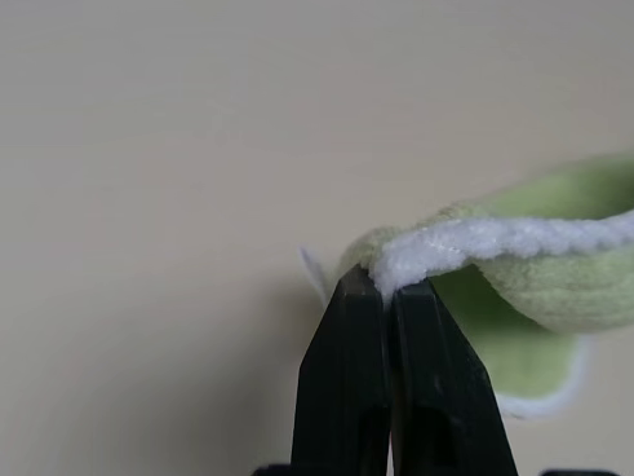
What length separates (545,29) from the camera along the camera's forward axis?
0.399 metres

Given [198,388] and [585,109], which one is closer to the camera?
[198,388]

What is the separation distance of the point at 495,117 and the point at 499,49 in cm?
7.4

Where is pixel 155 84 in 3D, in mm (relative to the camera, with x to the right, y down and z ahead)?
(-104, -98, 329)

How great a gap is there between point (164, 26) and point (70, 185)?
0.477 ft

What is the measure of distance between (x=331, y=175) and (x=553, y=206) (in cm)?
13.4

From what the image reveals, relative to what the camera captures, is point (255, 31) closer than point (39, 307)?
No

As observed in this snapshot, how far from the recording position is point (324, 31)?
0.372 metres

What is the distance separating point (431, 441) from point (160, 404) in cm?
17.8

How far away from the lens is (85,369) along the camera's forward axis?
0.233 metres

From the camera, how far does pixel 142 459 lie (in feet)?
0.708

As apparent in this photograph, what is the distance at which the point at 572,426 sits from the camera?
0.763 ft

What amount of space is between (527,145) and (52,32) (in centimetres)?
32.7

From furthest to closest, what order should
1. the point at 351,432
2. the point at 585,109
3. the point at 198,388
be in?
1. the point at 585,109
2. the point at 198,388
3. the point at 351,432

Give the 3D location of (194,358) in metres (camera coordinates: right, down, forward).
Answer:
(-0.056, 0.056, 0.239)

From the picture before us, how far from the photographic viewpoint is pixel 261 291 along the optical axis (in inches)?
10.22

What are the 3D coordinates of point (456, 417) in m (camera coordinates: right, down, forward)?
(0.020, 0.026, 0.074)

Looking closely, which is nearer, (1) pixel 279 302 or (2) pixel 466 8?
(1) pixel 279 302

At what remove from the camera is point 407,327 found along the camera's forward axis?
9.1cm

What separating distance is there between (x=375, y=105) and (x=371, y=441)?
0.286 m

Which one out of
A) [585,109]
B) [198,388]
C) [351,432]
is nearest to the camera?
[351,432]

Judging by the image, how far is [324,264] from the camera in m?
0.270

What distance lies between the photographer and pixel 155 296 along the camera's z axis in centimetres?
25.4
